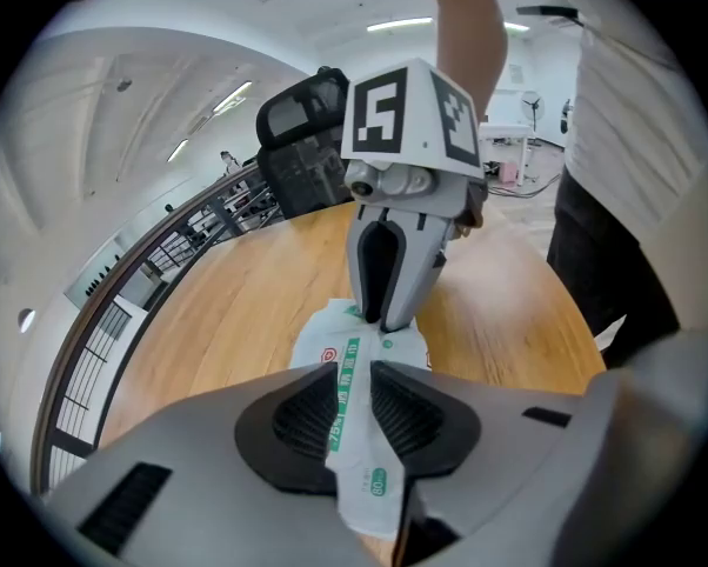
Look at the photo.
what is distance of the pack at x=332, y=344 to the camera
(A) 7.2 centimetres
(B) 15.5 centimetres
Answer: (B)
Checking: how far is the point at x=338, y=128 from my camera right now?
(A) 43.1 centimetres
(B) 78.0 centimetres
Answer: (A)
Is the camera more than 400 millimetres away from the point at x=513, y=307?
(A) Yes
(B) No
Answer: (B)
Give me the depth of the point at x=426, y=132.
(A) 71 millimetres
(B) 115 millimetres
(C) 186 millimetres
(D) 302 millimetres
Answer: (A)
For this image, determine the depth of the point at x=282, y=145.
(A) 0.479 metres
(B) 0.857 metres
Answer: (A)
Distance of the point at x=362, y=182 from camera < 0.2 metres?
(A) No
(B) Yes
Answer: (B)
